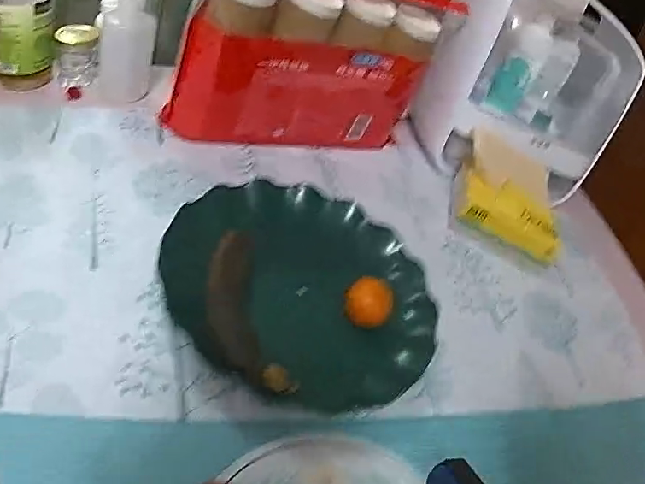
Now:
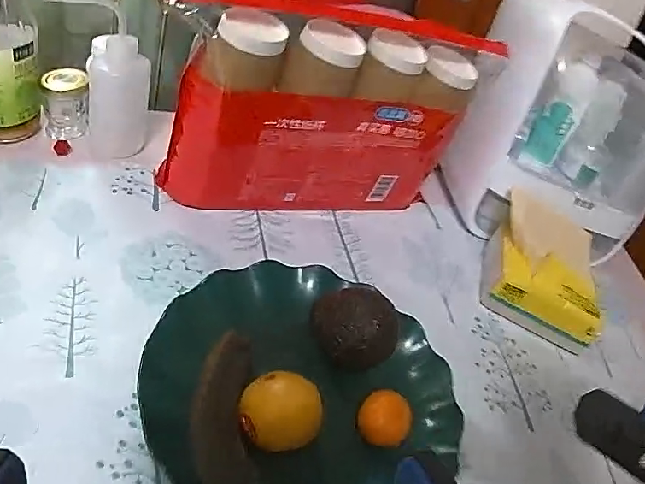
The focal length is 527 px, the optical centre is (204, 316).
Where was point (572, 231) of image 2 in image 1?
[529, 164]
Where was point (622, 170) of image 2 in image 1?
[574, 116]
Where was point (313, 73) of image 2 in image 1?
[299, 23]
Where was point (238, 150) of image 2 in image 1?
[234, 90]
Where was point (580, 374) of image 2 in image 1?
[542, 289]
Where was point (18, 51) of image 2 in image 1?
[38, 6]
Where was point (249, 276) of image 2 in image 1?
[245, 191]
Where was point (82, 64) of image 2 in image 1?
[91, 21]
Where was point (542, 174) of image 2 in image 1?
[501, 117]
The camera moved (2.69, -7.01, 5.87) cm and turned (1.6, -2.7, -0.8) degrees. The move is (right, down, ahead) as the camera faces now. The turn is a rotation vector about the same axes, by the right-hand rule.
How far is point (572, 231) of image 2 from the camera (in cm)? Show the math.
Same point in image 1: (529, 164)
Lens distortion: too large to triangulate
Estimated depth ~ 45.4 cm
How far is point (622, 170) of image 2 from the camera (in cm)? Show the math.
Same point in image 1: (574, 116)
Lens distortion: too large to triangulate
Estimated depth ~ 44.3 cm
